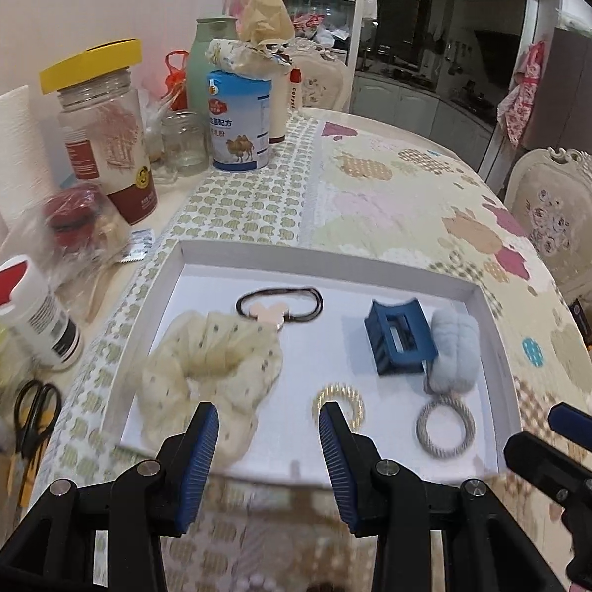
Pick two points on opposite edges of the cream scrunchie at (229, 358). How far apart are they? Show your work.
Actual size ≈ 8.7 cm
Opposite edges: (142, 367), (260, 400)
Apparent size = sqrt((260 - 142)^2 + (400 - 367)^2) = 123 px
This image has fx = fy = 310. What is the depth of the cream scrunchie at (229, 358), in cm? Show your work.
Depth = focal length * actual size / apparent size = 310 * 8.7 / 123 = 21.9 cm
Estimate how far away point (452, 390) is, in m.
0.22
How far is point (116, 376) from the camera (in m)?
0.21
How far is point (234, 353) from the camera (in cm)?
22.3
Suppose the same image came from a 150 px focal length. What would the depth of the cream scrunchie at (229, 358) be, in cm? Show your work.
Depth = focal length * actual size / apparent size = 150 * 8.7 / 123 = 10.6 cm
